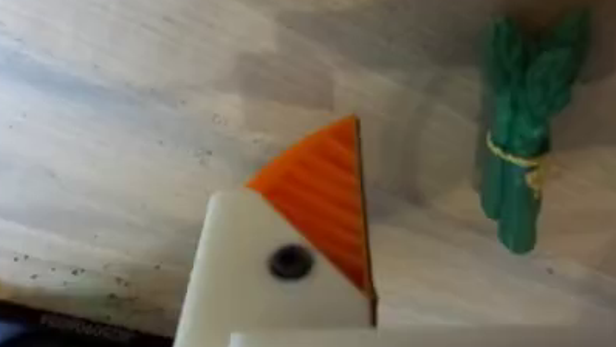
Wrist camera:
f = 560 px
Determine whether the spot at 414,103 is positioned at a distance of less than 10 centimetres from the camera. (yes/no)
no
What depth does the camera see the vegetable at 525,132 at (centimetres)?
The camera is 19.3 centimetres from the vegetable at 525,132.
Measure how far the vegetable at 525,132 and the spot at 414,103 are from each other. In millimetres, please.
I'd say 43 millimetres.
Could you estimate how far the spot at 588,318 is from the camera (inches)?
Somewhere near 11.4 inches.
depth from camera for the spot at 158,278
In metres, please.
Roughly 0.272 metres.
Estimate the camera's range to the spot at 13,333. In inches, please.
Estimated at 11.3 inches.
